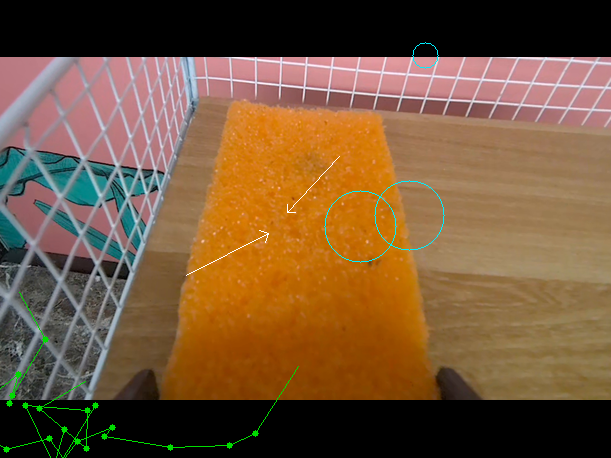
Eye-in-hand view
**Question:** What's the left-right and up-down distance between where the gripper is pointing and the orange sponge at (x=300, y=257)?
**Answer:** Right: 0.4 centimeters, then up: 1.7 centimeters

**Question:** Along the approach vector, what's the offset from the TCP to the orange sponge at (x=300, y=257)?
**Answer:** Approximately 2.8 centimeters

